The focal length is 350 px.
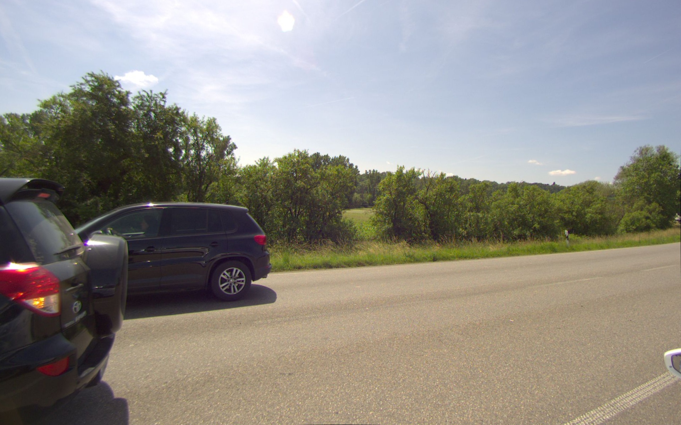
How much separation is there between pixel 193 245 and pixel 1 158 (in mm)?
14143

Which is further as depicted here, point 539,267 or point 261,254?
point 539,267

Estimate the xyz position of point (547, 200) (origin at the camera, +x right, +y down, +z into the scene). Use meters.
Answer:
(16.37, -1.14, 27.94)

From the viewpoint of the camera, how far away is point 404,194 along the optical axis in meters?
22.0

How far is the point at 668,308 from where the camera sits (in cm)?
591

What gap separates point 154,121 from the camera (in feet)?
49.8

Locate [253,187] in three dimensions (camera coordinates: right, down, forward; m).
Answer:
(-4.42, -1.32, 17.22)

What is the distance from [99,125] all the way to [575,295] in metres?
16.4

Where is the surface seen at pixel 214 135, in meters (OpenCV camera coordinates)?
(-6.65, -3.97, 18.06)

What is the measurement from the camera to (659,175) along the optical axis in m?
59.3

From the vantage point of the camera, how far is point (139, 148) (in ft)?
46.1

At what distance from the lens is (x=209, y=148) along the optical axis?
1842 cm

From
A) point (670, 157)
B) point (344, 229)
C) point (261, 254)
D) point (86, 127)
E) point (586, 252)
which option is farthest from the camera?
point (670, 157)

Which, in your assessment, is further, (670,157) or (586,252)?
(670,157)

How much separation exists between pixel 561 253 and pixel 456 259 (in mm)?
5980

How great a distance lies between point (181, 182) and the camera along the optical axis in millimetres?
15776

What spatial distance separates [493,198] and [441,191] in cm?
951

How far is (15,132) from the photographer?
49.5ft

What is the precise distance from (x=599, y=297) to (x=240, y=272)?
6595 mm

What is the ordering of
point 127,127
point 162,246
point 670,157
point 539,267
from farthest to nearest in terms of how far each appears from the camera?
point 670,157 > point 127,127 > point 539,267 > point 162,246

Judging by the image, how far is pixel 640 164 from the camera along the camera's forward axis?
61.4m

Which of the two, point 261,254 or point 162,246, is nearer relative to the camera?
point 162,246

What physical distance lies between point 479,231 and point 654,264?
15631mm
